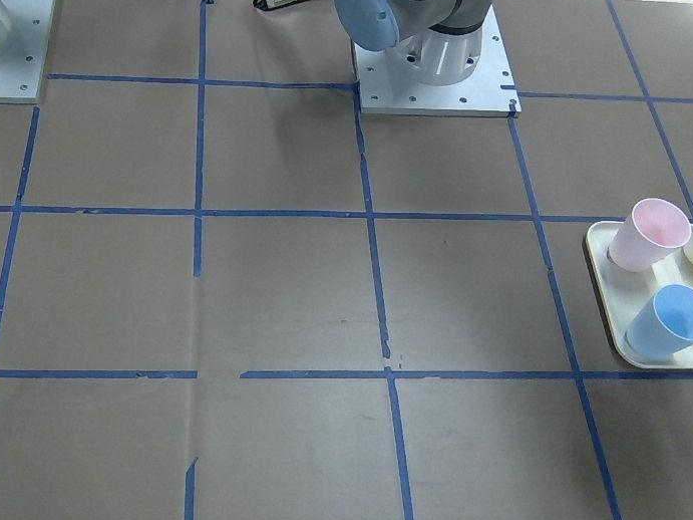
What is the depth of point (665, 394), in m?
0.868
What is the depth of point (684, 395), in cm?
87.0
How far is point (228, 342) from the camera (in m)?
0.872
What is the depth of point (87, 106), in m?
1.052
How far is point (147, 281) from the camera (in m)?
0.909
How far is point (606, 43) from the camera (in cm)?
117.7
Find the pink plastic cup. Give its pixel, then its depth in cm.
(653, 227), 93.8 cm
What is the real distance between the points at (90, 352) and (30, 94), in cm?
43.0
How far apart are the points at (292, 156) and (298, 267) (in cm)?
19.1
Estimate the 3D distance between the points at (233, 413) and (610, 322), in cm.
50.5
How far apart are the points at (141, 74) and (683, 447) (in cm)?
89.9
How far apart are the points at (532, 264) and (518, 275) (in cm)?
2.9
